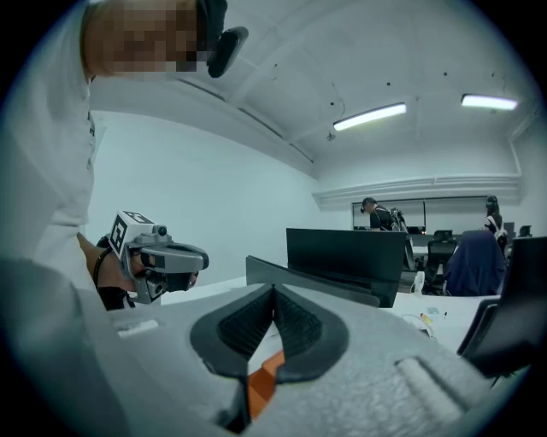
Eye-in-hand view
The camera depth at the point at <355, 191> is 9.2 ft.
The distance between the lens and the point at <385, 246> is 1.5 ft.
From the point at <251, 186> to the point at <226, 253> it is 3.6 ft.
The range from the camera to the point at <291, 255> is 2.6 ft.
From where the picture was taken, the point at <210, 178> is about 5.2 ft away.
